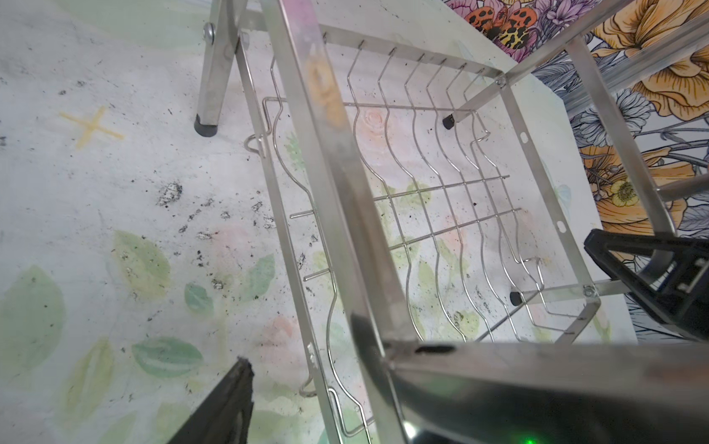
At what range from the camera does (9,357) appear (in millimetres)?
129

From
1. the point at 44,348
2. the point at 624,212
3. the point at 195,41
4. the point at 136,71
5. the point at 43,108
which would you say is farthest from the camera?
the point at 624,212

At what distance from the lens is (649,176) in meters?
0.255

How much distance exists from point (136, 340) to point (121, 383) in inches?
0.77

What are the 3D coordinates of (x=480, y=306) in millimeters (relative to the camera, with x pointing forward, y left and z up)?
(323, -138, -87)

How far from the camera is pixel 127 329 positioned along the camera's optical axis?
0.509 feet

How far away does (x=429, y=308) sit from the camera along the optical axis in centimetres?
28.1

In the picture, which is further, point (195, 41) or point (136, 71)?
point (195, 41)

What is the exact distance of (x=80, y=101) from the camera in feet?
0.563

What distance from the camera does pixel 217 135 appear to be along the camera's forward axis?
214 millimetres

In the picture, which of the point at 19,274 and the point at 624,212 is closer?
the point at 19,274

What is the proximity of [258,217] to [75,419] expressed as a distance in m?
0.138

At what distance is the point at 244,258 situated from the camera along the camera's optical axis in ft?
0.656

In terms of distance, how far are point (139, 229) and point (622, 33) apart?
870 millimetres

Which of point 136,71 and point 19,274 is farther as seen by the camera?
point 136,71

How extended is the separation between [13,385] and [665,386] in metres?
0.225

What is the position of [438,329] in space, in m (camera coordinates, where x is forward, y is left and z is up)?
(0.280, -0.079, -0.097)

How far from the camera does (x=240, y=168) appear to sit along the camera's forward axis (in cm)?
21.7

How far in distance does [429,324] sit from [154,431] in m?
0.218

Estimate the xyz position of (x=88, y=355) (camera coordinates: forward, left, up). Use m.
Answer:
(0.144, 0.139, -0.065)

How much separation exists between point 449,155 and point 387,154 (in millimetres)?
108

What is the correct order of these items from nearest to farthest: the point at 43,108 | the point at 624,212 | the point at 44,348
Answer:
the point at 44,348
the point at 43,108
the point at 624,212

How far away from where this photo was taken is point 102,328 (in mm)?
150
